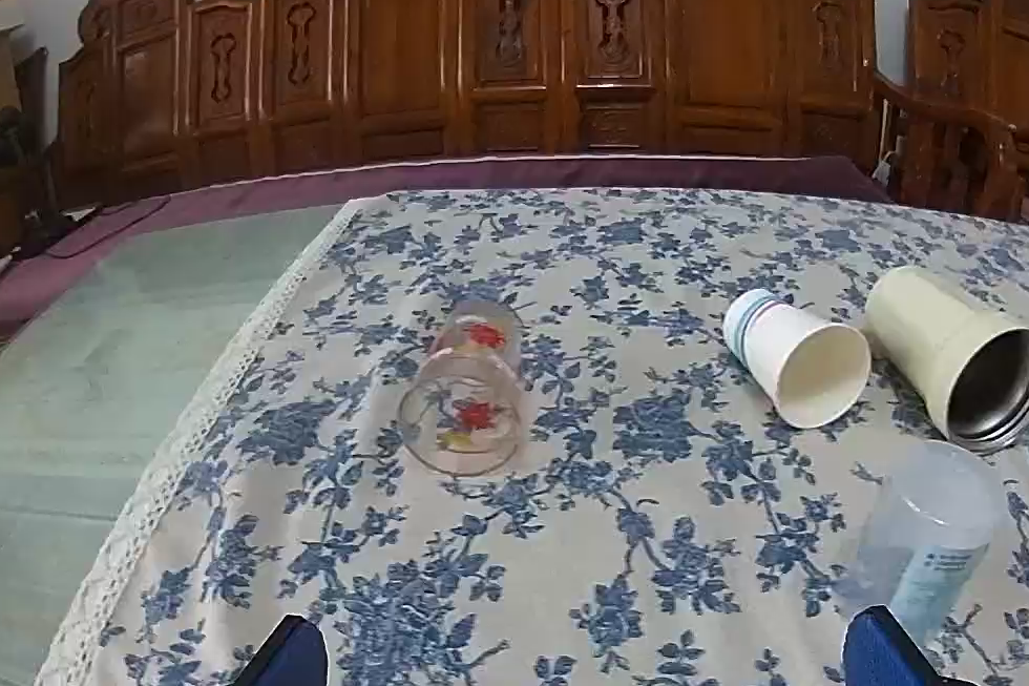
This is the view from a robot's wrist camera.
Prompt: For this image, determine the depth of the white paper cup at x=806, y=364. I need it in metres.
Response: Depth: 0.364 m.

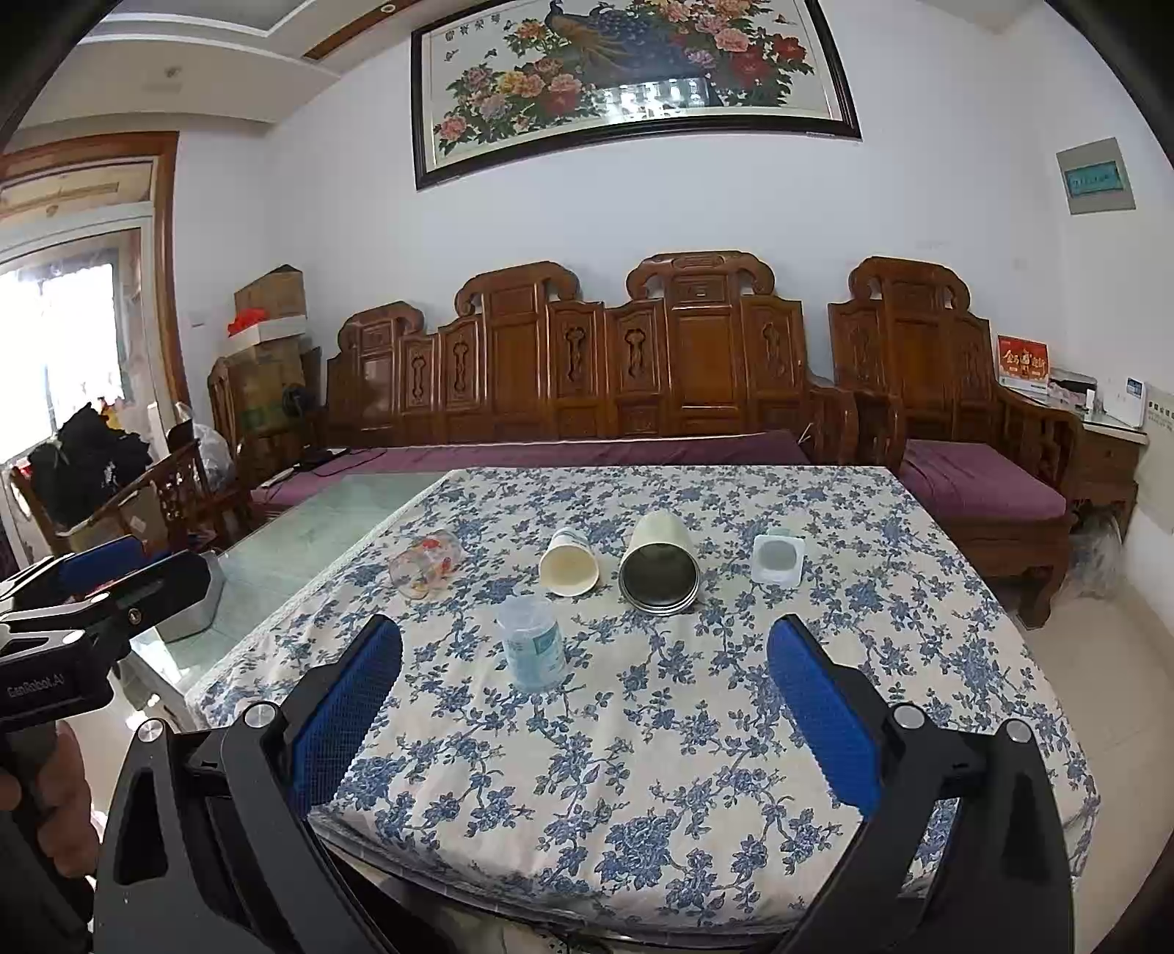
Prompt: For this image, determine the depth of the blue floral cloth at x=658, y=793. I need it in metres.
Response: Depth: 0.285 m.

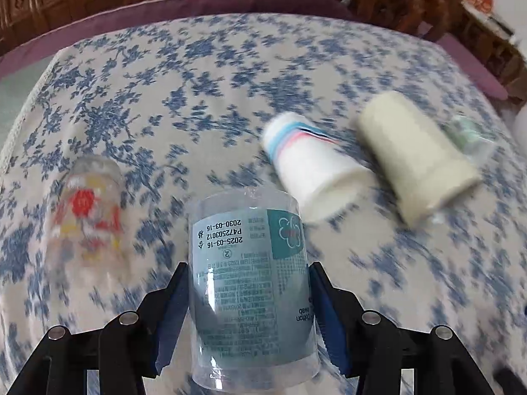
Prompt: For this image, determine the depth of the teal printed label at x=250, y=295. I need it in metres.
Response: Depth: 0.087 m.

